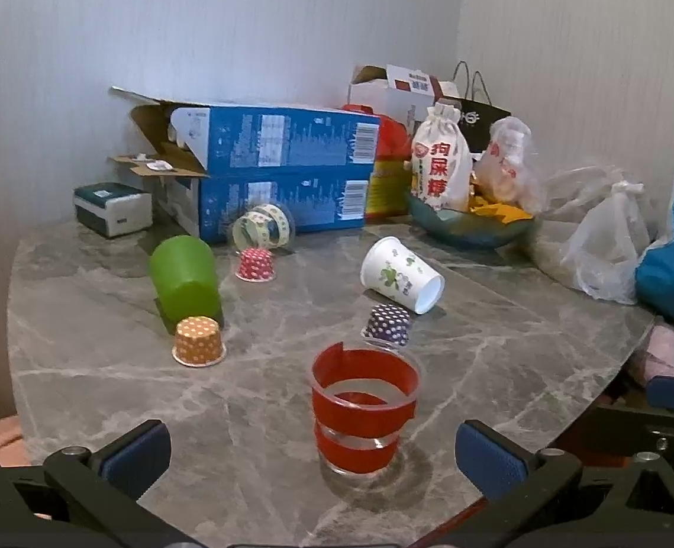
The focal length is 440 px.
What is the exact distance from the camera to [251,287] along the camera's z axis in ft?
1.69

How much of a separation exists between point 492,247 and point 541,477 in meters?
0.70

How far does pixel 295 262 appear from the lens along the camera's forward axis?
0.60 m

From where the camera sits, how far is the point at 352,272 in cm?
59.1

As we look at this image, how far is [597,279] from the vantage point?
611 mm

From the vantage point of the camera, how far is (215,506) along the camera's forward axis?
232mm

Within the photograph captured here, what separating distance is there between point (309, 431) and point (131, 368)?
0.17 meters

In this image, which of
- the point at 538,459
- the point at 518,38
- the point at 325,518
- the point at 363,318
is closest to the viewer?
the point at 538,459

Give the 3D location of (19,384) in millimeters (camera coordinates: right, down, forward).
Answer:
(-270, 88, 297)

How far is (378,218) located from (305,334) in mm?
461

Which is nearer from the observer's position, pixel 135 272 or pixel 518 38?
pixel 135 272

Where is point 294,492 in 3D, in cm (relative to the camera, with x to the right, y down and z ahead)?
(-2.6, 13.7, 25.4)

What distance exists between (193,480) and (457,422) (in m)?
0.21

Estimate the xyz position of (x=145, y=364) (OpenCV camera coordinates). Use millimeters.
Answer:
(-167, 77, 353)

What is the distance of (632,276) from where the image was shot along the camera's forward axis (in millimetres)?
613

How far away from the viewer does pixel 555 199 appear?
0.74m

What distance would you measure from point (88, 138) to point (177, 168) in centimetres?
22.5

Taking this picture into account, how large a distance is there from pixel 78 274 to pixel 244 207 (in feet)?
0.84

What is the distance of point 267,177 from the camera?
0.64 meters

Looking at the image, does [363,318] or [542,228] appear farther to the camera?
[542,228]

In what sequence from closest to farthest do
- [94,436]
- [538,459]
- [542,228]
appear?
[538,459], [94,436], [542,228]

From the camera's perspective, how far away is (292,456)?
0.28m

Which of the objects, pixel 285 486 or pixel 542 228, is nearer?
pixel 285 486
